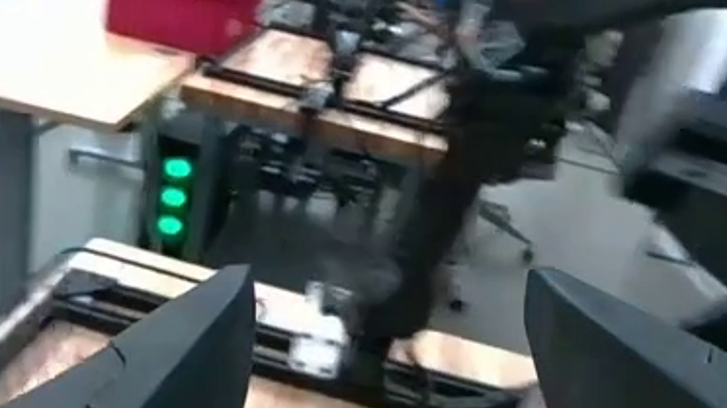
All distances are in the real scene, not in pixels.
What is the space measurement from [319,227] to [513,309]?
896mm

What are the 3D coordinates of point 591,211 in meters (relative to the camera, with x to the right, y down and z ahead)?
(1.370, 0.046, 3.868)

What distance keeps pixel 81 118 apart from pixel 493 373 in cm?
99.8

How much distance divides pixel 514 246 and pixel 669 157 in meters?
3.045

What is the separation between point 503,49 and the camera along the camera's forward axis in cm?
51.3

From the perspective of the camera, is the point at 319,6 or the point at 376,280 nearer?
the point at 376,280

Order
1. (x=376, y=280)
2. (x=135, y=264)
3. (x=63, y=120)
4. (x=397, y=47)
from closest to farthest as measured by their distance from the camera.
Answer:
(x=376, y=280), (x=135, y=264), (x=63, y=120), (x=397, y=47)

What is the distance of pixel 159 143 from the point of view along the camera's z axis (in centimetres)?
225.0

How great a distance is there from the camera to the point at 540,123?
535mm

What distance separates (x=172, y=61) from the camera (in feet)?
6.049

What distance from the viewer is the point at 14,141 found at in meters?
1.622

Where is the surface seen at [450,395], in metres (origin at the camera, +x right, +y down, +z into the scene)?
(0.101, 0.224, 0.750)

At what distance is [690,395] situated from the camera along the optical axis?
2.63 inches

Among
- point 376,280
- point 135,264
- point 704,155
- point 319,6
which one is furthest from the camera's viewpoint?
point 319,6

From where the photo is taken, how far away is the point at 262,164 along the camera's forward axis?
2605mm

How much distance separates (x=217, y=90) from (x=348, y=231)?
1.286 m

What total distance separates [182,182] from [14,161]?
25.54 inches

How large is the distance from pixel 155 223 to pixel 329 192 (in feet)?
2.810

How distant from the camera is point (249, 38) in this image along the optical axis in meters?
2.256

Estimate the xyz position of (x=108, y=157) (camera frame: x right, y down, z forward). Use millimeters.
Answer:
(-1266, -233, 3081)

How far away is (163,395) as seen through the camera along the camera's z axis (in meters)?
0.063

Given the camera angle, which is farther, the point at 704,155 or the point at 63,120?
the point at 63,120
